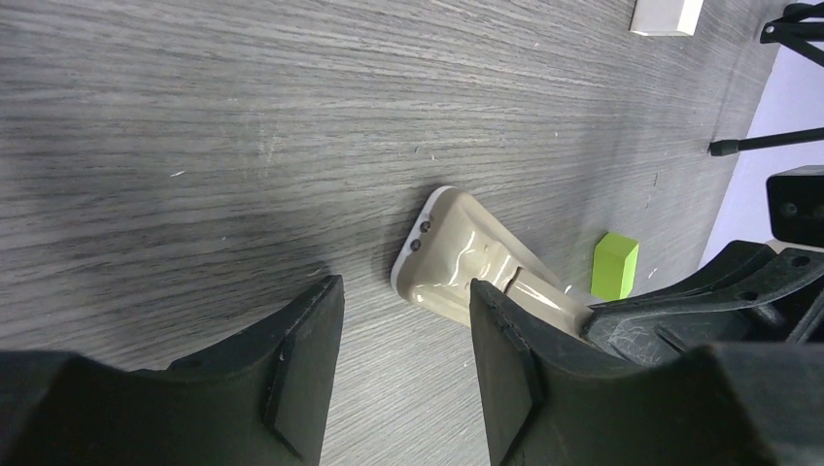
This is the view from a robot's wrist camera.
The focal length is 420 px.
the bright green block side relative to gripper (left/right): Right.
